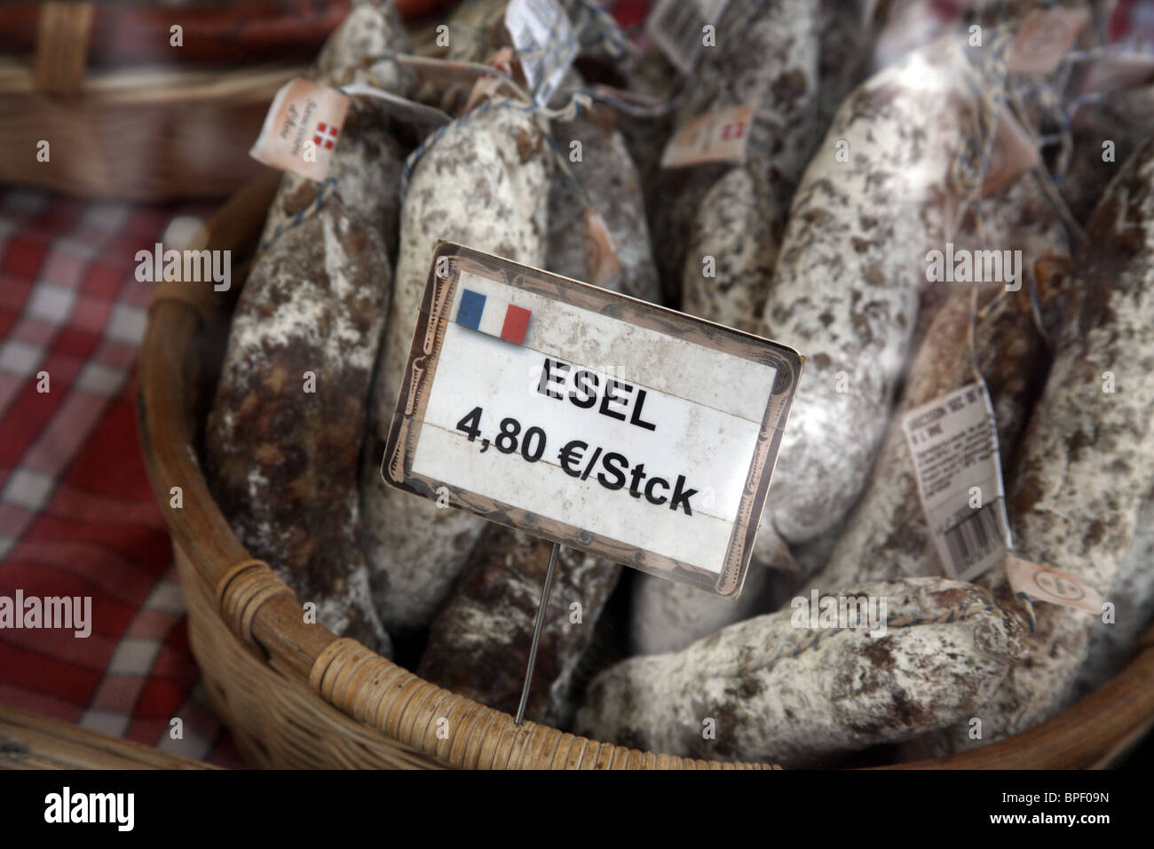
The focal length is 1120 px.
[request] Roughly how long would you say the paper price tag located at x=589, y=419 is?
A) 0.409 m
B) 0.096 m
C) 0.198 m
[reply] B) 0.096 m
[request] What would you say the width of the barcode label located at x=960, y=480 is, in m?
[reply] 0.025 m
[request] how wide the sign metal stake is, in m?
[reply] 0.002 m
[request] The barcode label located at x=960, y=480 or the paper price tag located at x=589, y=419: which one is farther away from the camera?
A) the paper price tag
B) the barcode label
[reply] B) the barcode label
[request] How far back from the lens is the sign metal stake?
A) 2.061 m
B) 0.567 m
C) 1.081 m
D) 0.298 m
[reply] D) 0.298 m
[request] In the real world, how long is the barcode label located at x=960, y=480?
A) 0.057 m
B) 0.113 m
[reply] A) 0.057 m
